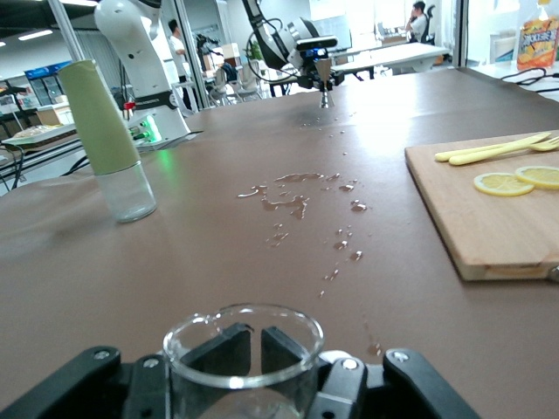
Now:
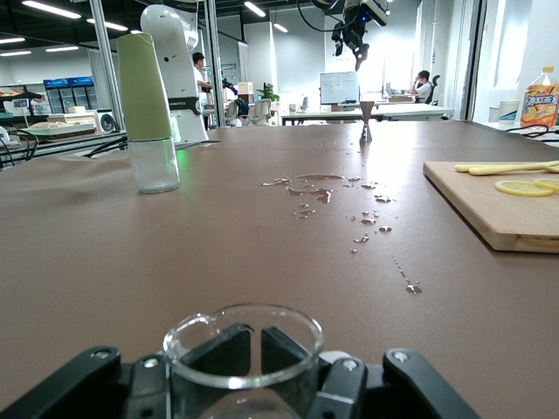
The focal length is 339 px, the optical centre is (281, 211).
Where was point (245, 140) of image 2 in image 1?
[229, 126]
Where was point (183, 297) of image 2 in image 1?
hidden
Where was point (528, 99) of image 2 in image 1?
[524, 37]
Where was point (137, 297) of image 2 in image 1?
hidden
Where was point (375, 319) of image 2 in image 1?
hidden
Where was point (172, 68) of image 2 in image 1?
[139, 64]
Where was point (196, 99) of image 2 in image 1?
[169, 92]
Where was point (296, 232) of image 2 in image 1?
[266, 269]
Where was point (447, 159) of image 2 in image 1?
[431, 137]
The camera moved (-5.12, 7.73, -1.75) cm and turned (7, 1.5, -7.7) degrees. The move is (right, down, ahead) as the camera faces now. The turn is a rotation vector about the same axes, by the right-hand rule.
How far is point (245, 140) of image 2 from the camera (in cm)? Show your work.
Match in image 1: (229, 126)
Lens distortion: small
Corrected for the turn = (229, 126) rotated by (-7, -1.5, 7.7) degrees = (230, 162)
Shift in y = 162 − 140 = 22 px
Pixels from centre = 162 − 211 = -49 px
Depth = (focal length × move down − pixels from centre × move ahead) / shift = (339 × 7.73 − (-49) × (-1.75)) / 22 = (2620.47 − 85.75) / 22 = 2534.72 / 22 = 115.2 cm
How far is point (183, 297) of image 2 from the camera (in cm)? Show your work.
Match in image 1: hidden, so can't triangulate
Depth by eye ≈ 24.9 cm
